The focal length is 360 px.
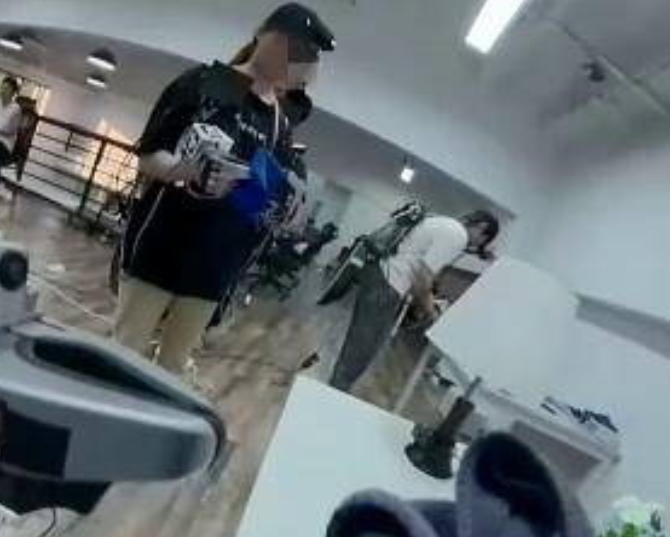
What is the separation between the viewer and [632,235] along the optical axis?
2100mm

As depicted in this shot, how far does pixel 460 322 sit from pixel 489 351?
0.066m

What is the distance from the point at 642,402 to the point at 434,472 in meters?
1.776

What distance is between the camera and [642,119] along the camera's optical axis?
99.49 inches

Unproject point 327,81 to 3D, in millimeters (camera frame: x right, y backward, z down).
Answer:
(-112, -4081, -2074)

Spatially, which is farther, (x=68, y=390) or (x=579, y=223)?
(x=579, y=223)

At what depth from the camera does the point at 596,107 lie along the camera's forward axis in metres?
2.840

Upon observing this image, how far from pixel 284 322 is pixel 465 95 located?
3105 mm

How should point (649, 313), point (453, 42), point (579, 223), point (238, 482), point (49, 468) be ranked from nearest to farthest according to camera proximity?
point (49, 468)
point (238, 482)
point (649, 313)
point (579, 223)
point (453, 42)

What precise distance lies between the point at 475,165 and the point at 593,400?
284.9 centimetres

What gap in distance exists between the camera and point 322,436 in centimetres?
50.7

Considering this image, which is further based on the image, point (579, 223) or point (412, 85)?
point (412, 85)

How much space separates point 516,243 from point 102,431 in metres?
4.432

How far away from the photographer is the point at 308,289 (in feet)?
15.269

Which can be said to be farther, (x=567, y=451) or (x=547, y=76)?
(x=547, y=76)

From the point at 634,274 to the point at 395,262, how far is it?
1.546 m

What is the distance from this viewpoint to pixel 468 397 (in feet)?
1.765

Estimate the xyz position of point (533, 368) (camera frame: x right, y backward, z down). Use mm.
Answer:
(280, -453, 130)

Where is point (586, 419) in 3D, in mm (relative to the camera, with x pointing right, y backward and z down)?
(1415, -1625, 779)

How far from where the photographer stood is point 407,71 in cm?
391.4

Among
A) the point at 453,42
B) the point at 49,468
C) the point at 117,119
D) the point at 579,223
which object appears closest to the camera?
the point at 49,468

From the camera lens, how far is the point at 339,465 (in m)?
0.449

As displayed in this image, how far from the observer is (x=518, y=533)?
87 mm
